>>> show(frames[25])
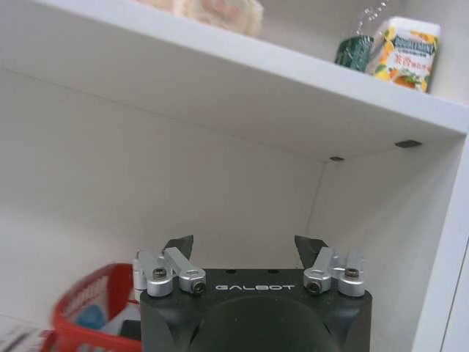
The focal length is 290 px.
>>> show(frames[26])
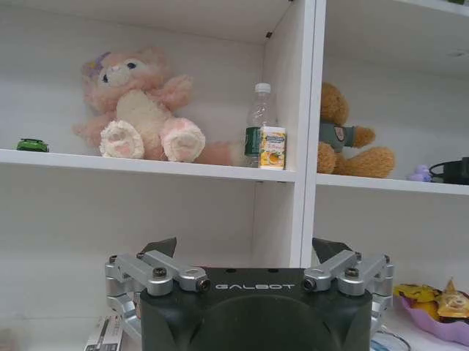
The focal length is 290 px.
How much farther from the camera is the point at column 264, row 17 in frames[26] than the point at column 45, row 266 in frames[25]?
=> 20 cm
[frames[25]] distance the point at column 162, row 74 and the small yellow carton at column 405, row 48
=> 20 cm
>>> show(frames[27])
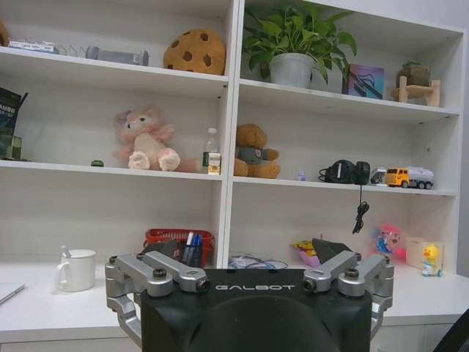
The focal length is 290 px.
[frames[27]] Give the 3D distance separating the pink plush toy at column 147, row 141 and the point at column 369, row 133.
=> 103 cm
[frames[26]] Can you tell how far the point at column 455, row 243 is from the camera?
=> 83 cm
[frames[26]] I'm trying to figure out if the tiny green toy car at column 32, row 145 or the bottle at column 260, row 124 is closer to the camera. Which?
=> the tiny green toy car
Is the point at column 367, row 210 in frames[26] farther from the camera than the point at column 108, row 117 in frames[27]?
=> no
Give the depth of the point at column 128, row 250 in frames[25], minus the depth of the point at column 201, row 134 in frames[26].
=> -9 cm
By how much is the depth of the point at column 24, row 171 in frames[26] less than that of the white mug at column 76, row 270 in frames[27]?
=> 16 cm
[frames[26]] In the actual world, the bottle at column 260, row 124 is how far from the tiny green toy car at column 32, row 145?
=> 39 cm
